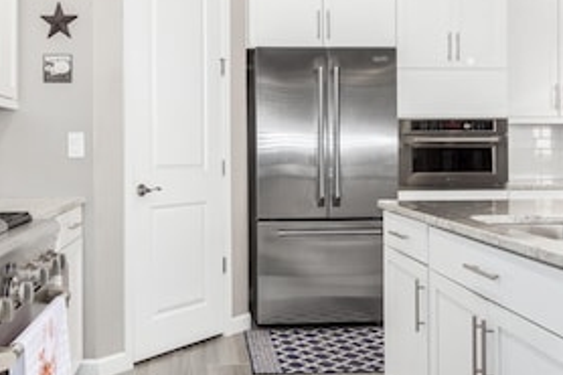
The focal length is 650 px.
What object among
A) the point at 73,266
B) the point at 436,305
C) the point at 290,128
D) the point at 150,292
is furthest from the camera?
the point at 290,128

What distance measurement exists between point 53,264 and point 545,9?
4082 mm

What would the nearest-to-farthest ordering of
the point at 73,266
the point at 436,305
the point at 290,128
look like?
the point at 436,305, the point at 73,266, the point at 290,128

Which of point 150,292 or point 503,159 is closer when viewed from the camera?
point 150,292

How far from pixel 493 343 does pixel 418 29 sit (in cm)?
300

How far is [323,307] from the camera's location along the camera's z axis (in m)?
4.15

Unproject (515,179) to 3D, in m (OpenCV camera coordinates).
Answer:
(1.70, -0.07, 4.92)

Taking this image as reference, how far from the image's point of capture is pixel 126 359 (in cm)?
327

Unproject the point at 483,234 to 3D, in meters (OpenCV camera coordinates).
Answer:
(0.55, 0.12, 1.85)

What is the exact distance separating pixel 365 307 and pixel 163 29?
2102mm

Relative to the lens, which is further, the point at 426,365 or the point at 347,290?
the point at 347,290

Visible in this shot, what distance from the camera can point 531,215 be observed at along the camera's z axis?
2.15m

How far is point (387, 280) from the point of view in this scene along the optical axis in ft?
9.42

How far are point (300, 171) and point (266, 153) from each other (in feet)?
0.80

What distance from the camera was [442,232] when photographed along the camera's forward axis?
2.23m

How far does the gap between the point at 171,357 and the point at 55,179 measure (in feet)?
3.74

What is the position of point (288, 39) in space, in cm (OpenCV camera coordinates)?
(4, -97, 423)

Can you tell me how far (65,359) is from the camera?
6.03 ft

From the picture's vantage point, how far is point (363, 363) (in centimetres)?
347

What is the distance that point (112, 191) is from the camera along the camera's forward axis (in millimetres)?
3219

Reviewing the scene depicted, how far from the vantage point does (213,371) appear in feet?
10.9

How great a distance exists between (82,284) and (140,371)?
54cm

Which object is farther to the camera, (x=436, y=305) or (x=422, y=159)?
(x=422, y=159)
